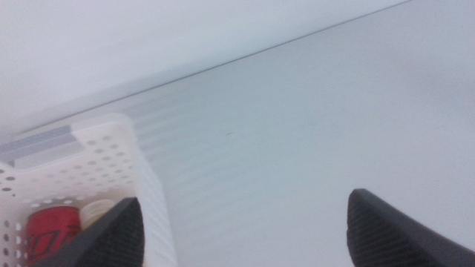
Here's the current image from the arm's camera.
| up/down move to align with the can near (51, 227) (tool frame) (cm; positive means down) | 15.6 |
| L/R of the can near (51, 227) w.r.t. gripper | left |
| the dustbin near (111, 141) L/R | left |
| TCP to the can near (51, 227) along tool axis (cm) | 20.9 |
| fingertip plane to the dustbin near (111, 141) (cm) | 19.4 |
